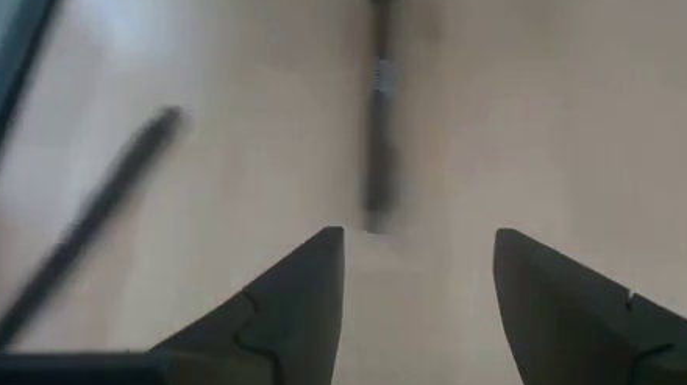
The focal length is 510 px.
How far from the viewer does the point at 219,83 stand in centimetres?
26.4

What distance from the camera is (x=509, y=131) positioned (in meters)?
0.211

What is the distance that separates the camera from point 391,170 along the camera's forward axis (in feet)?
0.715

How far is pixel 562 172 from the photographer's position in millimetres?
198

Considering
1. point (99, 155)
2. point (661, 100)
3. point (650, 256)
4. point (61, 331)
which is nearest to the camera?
point (650, 256)

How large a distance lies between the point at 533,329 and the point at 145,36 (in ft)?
0.905

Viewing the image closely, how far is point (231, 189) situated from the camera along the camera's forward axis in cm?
23.5

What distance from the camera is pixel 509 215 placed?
7.73 inches

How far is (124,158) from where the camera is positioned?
0.258 metres

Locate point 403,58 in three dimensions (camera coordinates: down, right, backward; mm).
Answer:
(-65, 29, -241)

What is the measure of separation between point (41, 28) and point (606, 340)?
0.356m

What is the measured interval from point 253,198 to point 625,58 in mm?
175

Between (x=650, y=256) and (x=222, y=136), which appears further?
(x=222, y=136)

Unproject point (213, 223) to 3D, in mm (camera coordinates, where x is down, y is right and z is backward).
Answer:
(14, -57, -230)

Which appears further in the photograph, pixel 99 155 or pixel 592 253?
pixel 99 155

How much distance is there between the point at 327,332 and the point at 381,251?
0.391ft

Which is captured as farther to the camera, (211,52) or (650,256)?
(211,52)

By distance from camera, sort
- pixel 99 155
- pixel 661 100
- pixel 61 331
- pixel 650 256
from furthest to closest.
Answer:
pixel 99 155
pixel 61 331
pixel 661 100
pixel 650 256

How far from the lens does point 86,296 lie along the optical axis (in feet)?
0.758

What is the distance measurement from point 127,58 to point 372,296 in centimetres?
19.7

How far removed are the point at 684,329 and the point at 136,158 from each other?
244 mm

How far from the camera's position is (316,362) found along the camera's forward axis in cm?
7.9

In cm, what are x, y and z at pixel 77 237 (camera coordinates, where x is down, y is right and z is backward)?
(2.1, -12.3, -24.5)
